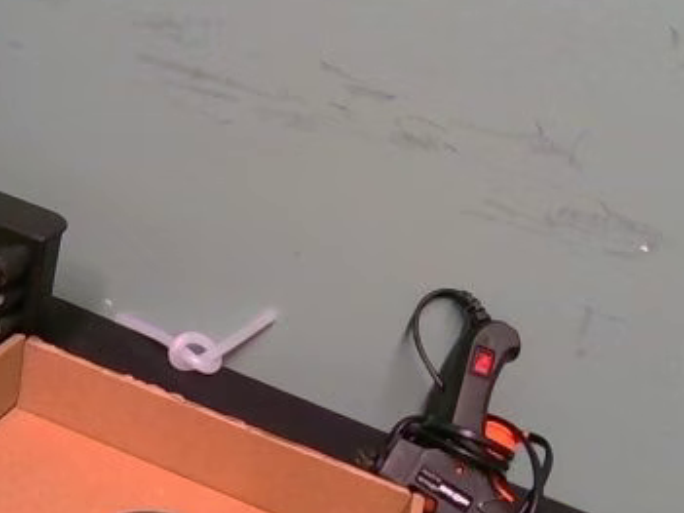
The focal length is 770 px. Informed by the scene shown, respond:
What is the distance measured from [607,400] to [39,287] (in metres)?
0.283

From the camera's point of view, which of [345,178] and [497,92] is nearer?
[497,92]

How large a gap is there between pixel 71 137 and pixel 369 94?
17.1cm

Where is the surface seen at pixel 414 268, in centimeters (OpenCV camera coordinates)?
(3.6, 0.6, 39.6)

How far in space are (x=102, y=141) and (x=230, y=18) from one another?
10.1 cm

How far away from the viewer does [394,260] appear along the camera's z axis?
15.66 inches

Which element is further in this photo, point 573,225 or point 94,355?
point 94,355

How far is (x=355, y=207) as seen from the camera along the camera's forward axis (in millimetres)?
395

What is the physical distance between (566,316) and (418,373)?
82mm

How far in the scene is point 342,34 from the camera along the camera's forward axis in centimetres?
37.2

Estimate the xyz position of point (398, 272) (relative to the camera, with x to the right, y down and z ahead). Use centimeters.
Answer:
(2.9, 0.8, 39.9)

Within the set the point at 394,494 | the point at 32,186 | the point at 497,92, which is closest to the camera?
the point at 394,494

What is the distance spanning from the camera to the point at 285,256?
0.413 metres

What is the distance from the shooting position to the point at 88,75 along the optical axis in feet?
1.353

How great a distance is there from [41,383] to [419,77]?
0.228m

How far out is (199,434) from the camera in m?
0.339

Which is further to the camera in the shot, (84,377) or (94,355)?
(94,355)

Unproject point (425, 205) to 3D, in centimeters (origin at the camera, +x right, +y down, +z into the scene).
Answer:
(4.1, -2.4, 38.5)

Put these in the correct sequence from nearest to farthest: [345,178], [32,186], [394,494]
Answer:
1. [394,494]
2. [345,178]
3. [32,186]

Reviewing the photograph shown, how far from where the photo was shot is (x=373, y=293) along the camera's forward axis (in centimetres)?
40.6

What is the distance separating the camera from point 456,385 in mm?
363

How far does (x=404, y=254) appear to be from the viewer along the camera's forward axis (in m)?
0.395

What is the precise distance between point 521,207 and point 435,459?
126 millimetres
